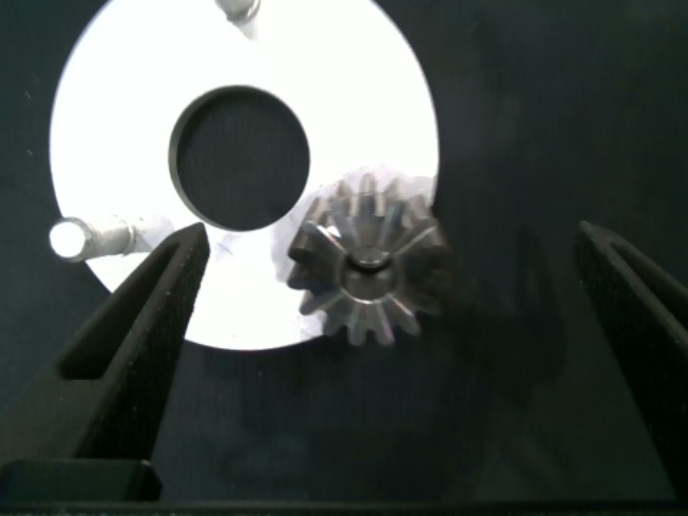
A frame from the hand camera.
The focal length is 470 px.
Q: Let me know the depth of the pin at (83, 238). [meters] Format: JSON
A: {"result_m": 0.145}
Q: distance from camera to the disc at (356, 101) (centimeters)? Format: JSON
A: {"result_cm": 16.0}
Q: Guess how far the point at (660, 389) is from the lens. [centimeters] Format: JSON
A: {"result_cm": 8.7}
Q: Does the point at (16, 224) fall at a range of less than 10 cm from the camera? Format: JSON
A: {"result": false}
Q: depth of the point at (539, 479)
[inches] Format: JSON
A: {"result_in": 7.0}
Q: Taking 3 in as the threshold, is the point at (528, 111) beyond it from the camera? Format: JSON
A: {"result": true}
